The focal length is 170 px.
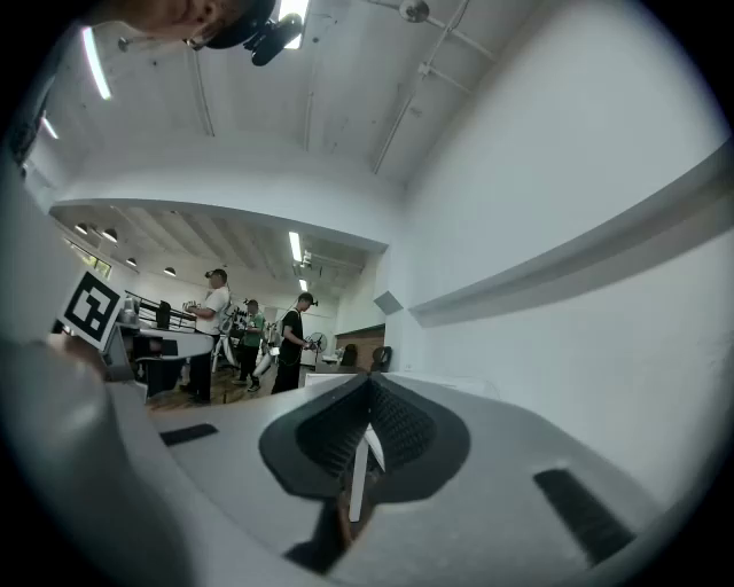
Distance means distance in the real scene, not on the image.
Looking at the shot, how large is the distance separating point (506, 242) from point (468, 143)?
34.55 inches

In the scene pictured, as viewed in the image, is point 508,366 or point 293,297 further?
point 293,297

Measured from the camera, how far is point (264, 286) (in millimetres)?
5843

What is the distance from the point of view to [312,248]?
150.69 inches

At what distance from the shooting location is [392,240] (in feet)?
5.561

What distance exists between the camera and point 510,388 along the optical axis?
0.596m

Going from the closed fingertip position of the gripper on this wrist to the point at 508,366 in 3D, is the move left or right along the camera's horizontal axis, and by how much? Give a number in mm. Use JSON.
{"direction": "right", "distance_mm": 672}

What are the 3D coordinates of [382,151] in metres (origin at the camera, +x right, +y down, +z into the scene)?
(0.164, -1.544, 1.619)

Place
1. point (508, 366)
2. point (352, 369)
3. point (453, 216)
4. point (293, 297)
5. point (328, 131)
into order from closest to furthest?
point (508, 366), point (453, 216), point (328, 131), point (352, 369), point (293, 297)

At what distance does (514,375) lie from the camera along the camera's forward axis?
1.971 feet

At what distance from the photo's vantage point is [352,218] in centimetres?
166.3

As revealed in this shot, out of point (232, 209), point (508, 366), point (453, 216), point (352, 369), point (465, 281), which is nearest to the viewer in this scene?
point (508, 366)

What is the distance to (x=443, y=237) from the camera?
3.671 ft

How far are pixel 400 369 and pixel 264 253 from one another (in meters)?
4.923

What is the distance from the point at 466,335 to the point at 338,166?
7.153ft

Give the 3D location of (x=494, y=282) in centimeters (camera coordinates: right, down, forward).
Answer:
(63.6, -3.9, 75.1)

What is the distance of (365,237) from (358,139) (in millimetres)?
1302

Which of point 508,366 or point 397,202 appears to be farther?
point 397,202

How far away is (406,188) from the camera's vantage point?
1.984m

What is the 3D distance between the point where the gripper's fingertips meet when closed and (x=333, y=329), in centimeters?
634.9

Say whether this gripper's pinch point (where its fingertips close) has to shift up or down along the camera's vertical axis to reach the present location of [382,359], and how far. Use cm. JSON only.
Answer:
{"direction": "down", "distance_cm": 55.5}

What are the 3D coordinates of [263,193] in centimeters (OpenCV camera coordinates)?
(-106.5, -99.1, 146.7)

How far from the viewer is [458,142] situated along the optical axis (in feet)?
3.355

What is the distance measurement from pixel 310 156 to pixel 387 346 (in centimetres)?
232.9

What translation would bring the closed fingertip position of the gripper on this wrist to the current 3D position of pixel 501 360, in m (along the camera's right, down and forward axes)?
(0.663, 0.292, 0.581)

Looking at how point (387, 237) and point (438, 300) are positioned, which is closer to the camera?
point (438, 300)

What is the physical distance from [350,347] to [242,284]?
16.159 ft
